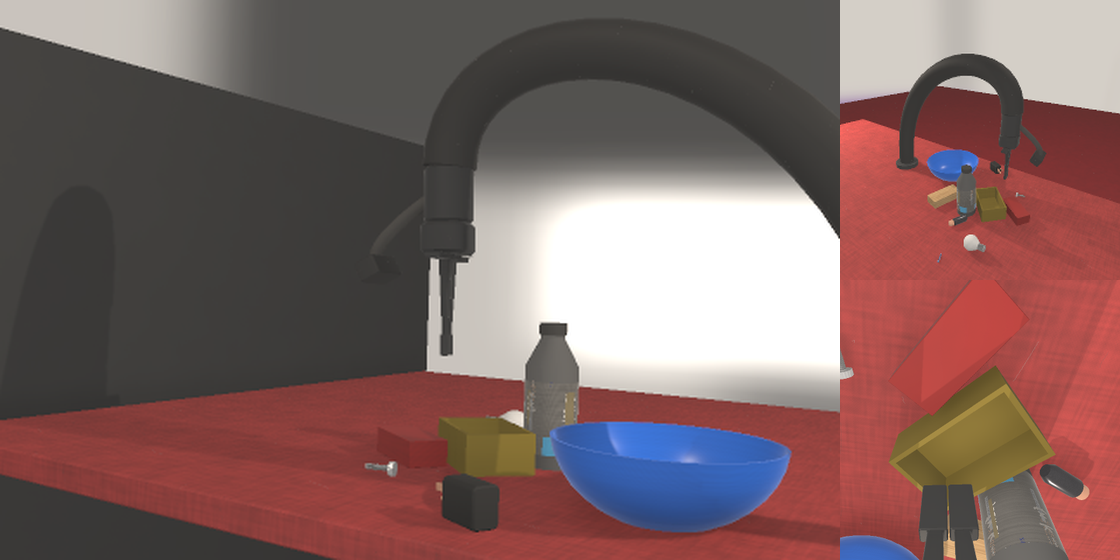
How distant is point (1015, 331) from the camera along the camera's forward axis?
0.161m

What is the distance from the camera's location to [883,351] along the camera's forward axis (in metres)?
0.183

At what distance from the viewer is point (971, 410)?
0.558 ft

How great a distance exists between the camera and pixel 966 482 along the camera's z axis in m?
0.226

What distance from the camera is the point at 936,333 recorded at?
15.5 centimetres

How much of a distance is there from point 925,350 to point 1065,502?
0.764 feet

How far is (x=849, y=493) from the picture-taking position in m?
0.252

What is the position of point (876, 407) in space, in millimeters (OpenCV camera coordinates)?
(-95, -11, 205)

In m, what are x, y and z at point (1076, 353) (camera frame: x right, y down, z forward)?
(0.075, -0.053, 0.204)

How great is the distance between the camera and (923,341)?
0.156 m

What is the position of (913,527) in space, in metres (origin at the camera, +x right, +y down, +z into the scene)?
(-0.084, 0.135, 0.289)

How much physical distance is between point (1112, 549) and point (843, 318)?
40.5 cm

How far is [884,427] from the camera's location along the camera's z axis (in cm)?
21.6

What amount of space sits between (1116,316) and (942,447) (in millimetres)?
175

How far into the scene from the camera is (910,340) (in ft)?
0.595
